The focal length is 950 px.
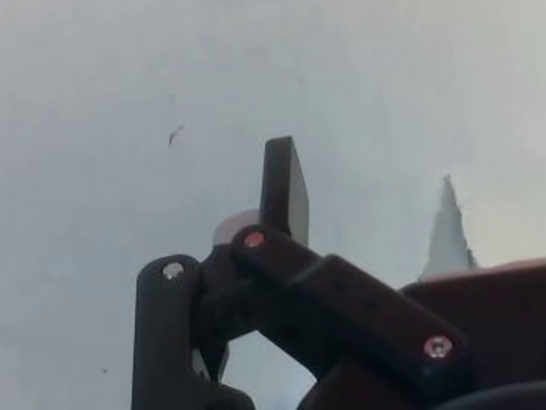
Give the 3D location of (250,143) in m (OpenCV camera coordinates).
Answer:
(-0.013, -0.034, 0.541)

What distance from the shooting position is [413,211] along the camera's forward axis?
0.561 metres

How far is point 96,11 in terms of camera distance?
499mm

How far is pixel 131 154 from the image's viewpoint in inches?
21.82

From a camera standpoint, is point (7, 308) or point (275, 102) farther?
point (7, 308)

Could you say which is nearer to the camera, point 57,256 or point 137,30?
point 137,30

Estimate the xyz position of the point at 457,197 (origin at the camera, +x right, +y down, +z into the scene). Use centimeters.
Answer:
(10.7, -0.5, 54.8)

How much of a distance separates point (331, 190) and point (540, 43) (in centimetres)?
14.5

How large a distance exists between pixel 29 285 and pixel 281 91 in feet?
0.738

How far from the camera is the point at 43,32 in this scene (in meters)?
0.510

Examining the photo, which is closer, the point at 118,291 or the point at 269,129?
the point at 269,129

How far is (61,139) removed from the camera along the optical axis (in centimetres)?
55.1

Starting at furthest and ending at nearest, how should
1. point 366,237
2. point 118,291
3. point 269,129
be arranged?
point 118,291, point 366,237, point 269,129

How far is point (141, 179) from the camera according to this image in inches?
22.24

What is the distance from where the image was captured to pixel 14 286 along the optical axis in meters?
0.629

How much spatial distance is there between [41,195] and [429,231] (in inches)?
9.09

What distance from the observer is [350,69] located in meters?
0.506

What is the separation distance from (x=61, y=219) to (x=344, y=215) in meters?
0.170

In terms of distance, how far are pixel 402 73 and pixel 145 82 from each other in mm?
137

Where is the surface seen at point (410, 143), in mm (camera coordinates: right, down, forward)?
(77, -34, 531)

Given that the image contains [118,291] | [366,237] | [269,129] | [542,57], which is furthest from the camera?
[118,291]

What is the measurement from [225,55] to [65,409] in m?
0.326

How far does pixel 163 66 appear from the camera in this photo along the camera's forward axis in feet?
1.693
